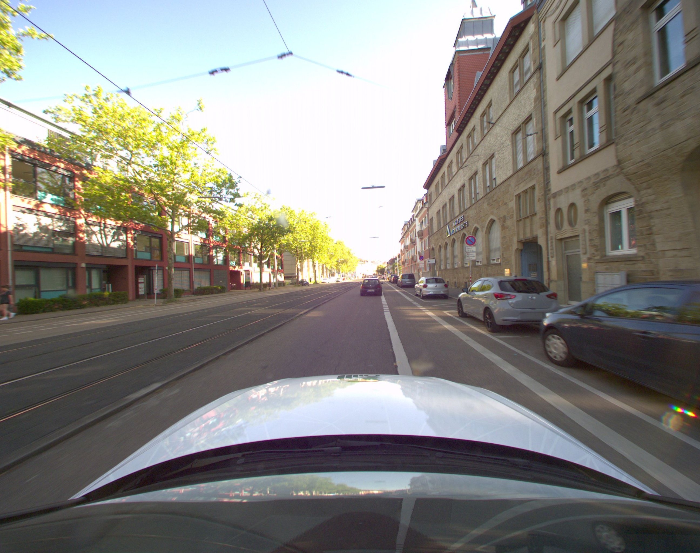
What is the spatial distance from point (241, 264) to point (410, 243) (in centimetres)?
3271

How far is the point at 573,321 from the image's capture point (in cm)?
403

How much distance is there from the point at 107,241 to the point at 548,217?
29.7m

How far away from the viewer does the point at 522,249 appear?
14.0 metres

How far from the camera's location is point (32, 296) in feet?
54.0

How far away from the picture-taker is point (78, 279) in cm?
1873

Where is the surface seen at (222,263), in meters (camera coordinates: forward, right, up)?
(36.65, -18.51, 1.62)

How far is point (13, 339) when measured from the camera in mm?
8402

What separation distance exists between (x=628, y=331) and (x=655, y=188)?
586cm

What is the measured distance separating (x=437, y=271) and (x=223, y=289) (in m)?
27.1

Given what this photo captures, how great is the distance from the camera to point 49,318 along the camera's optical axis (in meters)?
13.8

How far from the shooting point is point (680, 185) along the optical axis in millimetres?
5963

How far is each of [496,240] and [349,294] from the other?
11.7 m

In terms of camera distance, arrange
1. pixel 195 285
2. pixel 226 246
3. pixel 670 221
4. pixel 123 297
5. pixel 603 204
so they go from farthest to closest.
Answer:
pixel 226 246
pixel 195 285
pixel 123 297
pixel 603 204
pixel 670 221

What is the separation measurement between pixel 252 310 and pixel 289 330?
16.7 ft

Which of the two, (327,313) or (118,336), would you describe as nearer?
(118,336)

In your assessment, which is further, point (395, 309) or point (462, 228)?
point (462, 228)

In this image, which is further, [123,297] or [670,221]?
[123,297]

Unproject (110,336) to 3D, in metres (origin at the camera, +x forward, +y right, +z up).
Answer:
(7.28, -6.80, -1.67)

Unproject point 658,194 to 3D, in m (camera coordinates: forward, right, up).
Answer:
(6.37, 7.38, 1.93)

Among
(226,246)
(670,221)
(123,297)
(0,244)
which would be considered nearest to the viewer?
(670,221)

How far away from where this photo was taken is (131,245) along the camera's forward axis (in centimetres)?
2285

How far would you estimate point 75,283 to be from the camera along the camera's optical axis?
18612mm
